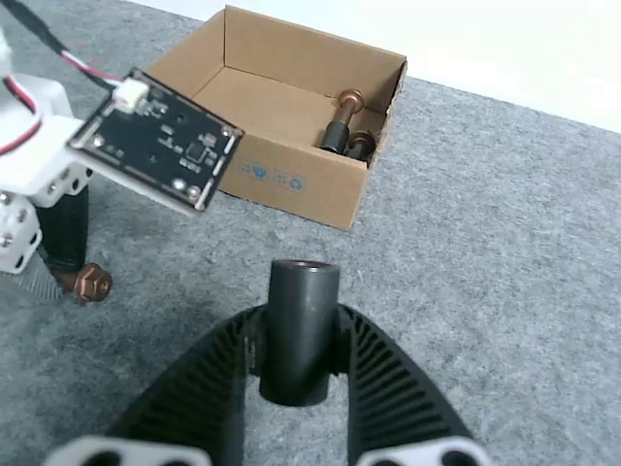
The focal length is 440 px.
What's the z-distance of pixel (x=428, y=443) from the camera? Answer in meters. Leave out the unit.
0.074

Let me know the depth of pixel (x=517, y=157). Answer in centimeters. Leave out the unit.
36.2

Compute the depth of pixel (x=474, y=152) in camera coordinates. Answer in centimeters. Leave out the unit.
35.7

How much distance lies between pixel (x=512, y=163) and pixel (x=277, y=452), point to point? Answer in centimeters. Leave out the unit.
28.6

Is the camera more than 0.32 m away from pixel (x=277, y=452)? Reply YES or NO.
NO

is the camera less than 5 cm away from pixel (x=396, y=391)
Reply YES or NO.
NO

